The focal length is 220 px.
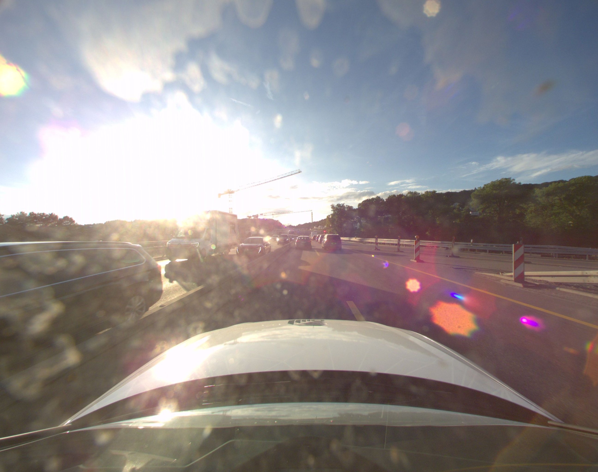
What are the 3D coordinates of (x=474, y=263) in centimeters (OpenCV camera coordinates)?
(874, 147, 1141)

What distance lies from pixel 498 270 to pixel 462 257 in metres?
6.99

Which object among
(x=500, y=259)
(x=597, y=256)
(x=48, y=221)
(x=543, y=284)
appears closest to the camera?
(x=543, y=284)

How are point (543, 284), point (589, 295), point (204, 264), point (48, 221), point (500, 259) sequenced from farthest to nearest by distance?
point (48, 221)
point (500, 259)
point (204, 264)
point (543, 284)
point (589, 295)

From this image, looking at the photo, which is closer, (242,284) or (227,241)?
(242,284)

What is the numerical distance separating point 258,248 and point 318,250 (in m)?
7.36

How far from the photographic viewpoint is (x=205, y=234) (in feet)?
52.2

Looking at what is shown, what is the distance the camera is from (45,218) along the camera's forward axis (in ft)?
258

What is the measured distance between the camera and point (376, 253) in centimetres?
1751

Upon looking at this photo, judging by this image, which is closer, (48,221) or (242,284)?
(242,284)

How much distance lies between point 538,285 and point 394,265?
5176 millimetres

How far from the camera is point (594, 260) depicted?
14.6 meters

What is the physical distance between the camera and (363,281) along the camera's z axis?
7128 millimetres

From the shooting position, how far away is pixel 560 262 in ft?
41.5

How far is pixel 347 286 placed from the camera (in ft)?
21.7

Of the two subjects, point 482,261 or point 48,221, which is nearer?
point 482,261

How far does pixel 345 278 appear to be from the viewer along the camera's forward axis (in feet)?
25.5

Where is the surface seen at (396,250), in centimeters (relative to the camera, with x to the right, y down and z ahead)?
(871, 147, 2078)

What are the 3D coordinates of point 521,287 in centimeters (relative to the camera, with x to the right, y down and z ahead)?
(606, 144, 620)

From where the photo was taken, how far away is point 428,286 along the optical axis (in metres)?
6.33

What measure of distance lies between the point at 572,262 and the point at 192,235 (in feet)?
77.8

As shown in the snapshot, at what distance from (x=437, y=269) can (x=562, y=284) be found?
3.56m

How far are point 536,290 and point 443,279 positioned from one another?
82.2 inches
